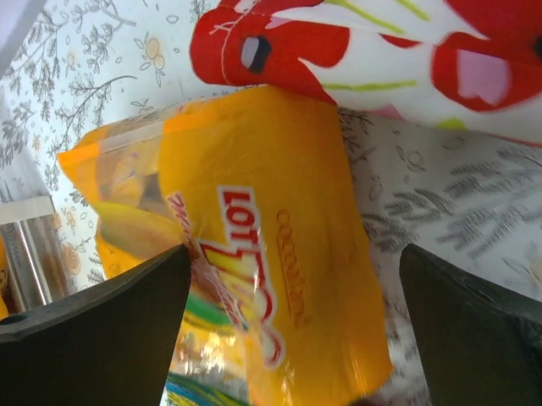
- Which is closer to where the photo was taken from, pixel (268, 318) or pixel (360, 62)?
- That's pixel (360, 62).
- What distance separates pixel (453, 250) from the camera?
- It's roughly 15.1 cm from the lens.
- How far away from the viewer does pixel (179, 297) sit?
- Estimated at 13.5 cm.
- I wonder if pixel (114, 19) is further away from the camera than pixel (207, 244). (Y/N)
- Y
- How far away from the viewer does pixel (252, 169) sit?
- About 12.4 cm from the camera.
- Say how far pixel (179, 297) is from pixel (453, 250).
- Straight line: 11.3 cm.
